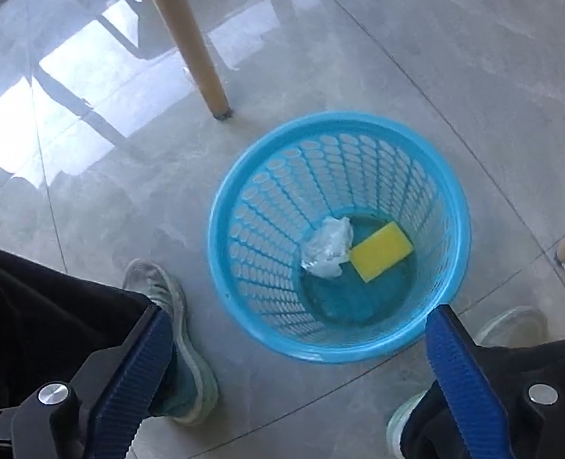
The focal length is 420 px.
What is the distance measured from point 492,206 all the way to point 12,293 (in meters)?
0.655

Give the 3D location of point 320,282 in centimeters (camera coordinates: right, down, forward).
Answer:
(5.8, 8.2, 64.5)

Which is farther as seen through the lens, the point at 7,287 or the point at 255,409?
the point at 255,409

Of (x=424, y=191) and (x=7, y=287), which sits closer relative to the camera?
(x=7, y=287)

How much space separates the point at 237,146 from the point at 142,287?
11.92 inches

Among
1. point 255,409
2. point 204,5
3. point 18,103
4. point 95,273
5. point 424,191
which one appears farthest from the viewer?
point 18,103

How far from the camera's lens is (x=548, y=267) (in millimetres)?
557

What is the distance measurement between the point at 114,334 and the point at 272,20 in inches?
27.40

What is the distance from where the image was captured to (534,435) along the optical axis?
0.210ft

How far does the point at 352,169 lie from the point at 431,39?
0.392m

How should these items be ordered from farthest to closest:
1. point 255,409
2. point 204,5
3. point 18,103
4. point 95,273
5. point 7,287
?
1. point 18,103
2. point 204,5
3. point 95,273
4. point 255,409
5. point 7,287

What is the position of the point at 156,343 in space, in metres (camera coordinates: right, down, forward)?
(-0.034, 0.031, 0.106)

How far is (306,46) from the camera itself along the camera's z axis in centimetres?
78.0

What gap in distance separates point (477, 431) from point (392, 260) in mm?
546

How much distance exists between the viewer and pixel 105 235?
0.779m

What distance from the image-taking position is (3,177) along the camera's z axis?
92.4 centimetres

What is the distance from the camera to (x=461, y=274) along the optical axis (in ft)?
1.215

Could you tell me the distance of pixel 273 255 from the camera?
1.894 feet

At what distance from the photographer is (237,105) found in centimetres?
78.0

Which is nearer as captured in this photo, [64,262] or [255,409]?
[255,409]

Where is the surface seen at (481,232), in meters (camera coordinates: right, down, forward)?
(0.308, 0.007, 0.602)

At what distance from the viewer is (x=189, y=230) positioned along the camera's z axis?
0.733 m

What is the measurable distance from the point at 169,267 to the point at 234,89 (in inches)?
14.32
